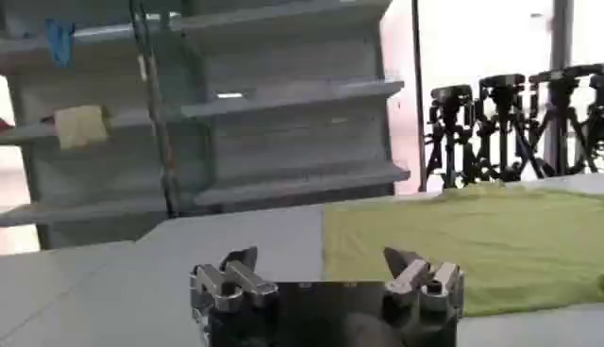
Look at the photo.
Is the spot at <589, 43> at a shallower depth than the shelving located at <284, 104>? no
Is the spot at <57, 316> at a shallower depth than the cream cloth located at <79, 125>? yes
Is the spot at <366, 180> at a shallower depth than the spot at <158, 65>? no
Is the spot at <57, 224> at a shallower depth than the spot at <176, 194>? no
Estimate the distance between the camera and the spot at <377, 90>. 4.0 feet
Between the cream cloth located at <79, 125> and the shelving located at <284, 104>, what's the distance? 2.7 feet
